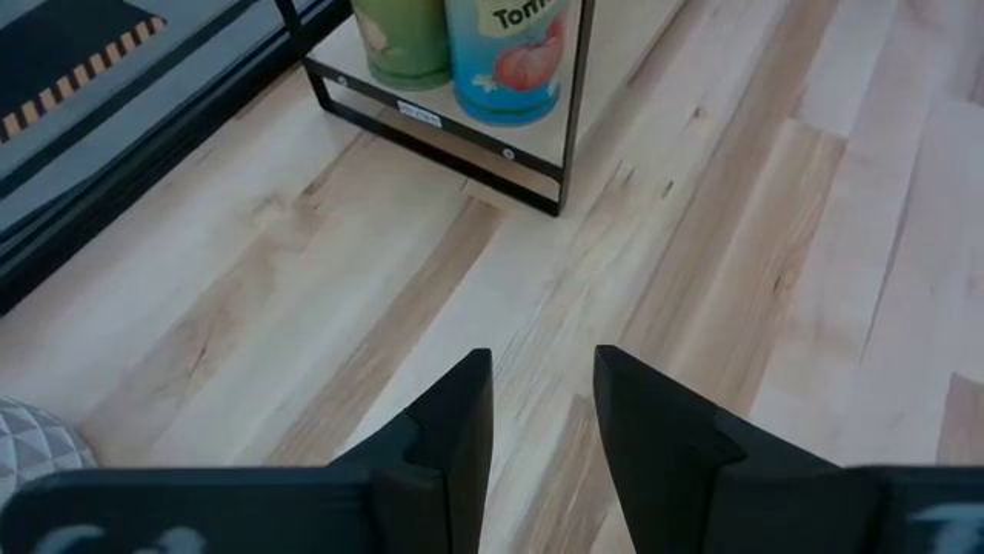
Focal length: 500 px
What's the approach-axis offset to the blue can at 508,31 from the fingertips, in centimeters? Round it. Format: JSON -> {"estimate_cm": 18}
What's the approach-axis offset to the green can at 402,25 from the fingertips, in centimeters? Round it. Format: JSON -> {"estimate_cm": 22}
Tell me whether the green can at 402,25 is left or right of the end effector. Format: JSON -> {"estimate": "left"}
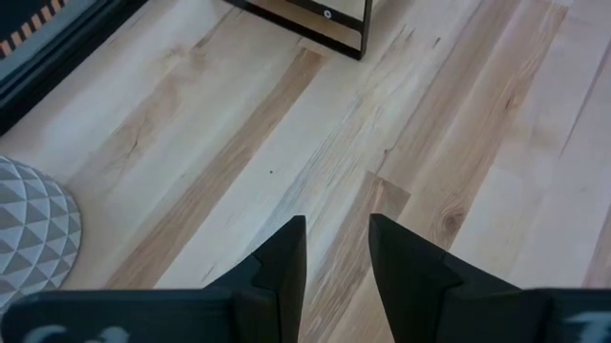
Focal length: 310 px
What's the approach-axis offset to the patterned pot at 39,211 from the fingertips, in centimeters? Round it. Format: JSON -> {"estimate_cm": 10}
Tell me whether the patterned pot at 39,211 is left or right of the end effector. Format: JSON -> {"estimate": "left"}
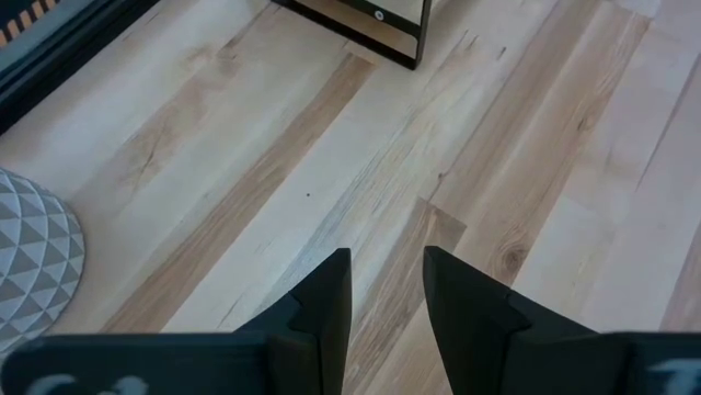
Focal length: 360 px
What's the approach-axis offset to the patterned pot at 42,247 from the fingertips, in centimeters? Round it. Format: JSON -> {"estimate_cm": 10}
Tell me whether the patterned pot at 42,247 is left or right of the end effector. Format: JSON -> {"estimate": "left"}
